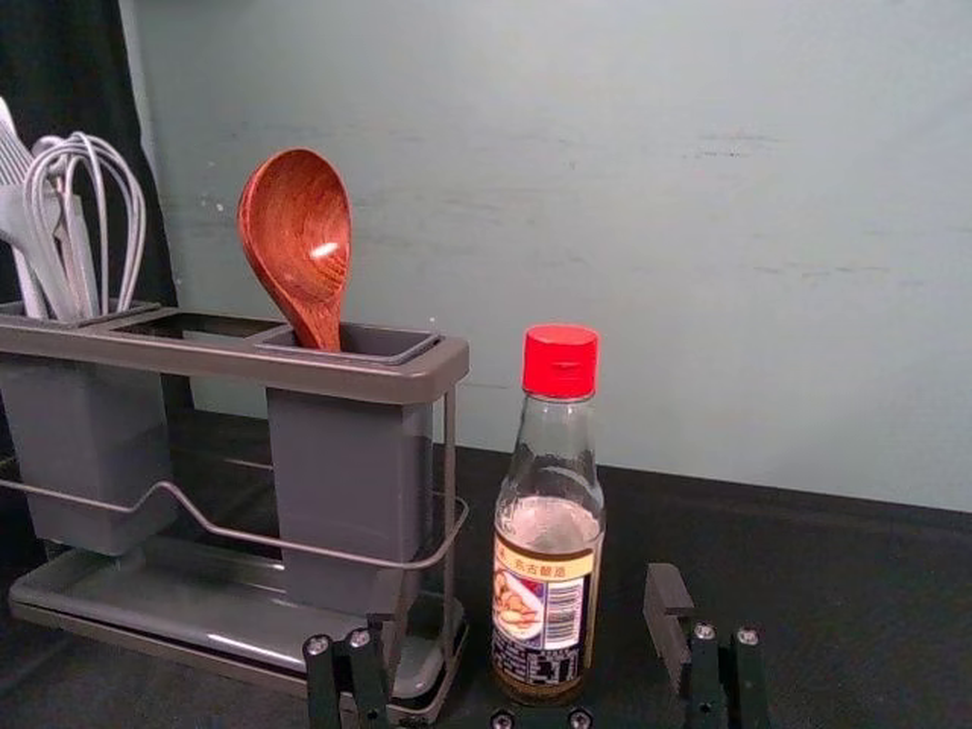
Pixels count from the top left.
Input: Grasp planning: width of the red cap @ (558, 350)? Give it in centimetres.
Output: I'd estimate 2.7 cm.
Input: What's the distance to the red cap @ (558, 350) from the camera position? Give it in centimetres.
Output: About 21.9 cm from the camera.
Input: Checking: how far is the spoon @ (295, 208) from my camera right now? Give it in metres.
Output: 0.260 m from the camera.
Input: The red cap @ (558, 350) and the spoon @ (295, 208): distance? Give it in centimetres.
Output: 13.2 cm
